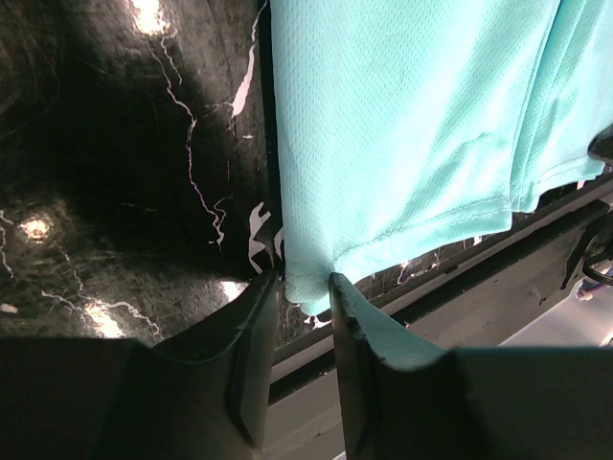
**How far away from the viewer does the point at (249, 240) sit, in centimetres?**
Maybe 13.6 centimetres.

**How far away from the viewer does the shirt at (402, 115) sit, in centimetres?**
The camera is 13.2 centimetres from the shirt at (402, 115).

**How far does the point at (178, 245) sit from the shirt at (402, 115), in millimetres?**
Just about 89 millimetres.

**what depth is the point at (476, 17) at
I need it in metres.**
Approximately 0.127 metres.

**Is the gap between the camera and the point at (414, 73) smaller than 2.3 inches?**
no

